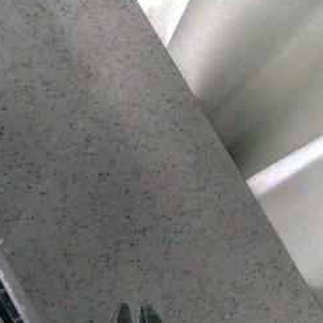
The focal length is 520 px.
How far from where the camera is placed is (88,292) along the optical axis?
326mm

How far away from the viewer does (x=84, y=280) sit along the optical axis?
328 millimetres

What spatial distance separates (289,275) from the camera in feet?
1.299

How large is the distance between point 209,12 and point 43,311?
0.758 ft

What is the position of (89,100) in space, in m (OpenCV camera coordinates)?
(-0.053, -0.045, 0.387)

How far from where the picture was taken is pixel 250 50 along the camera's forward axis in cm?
39.4

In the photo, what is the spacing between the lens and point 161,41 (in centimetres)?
43.8

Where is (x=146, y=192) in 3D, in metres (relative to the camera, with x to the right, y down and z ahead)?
(-0.011, 0.022, 0.374)

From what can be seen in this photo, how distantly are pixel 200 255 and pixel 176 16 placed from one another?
179mm

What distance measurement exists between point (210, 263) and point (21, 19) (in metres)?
0.228

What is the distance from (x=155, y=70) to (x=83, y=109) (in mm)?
75

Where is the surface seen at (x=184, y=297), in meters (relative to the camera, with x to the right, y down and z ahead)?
(0.015, 0.092, 0.353)

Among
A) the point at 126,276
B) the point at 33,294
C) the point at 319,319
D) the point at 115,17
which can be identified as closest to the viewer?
the point at 33,294

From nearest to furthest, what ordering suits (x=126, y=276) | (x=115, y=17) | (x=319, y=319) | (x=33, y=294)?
(x=33, y=294) → (x=126, y=276) → (x=319, y=319) → (x=115, y=17)

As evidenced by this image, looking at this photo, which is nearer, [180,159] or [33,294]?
[33,294]

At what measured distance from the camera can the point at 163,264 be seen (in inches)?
14.02

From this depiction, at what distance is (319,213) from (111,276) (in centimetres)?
14.4

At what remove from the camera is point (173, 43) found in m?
0.425

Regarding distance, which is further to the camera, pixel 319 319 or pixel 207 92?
pixel 207 92

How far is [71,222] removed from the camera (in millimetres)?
340

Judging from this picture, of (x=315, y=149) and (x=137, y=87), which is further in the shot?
(x=137, y=87)

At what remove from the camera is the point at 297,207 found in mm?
378

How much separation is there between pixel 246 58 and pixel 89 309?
0.698 feet
